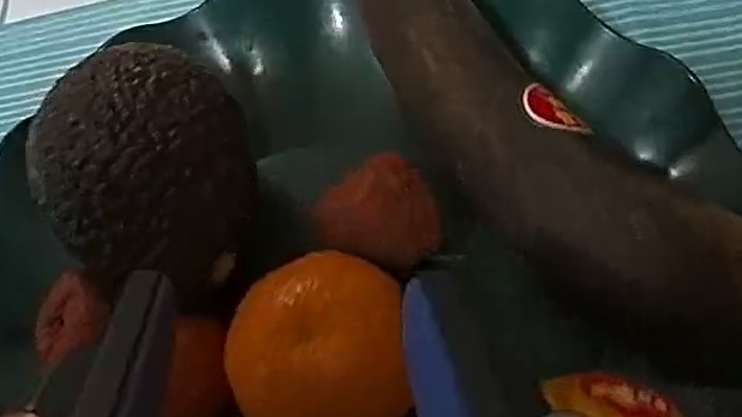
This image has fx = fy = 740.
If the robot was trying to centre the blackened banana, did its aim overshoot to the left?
yes
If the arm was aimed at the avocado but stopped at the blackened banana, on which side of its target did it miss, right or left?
right
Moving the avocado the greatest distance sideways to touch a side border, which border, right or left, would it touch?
right
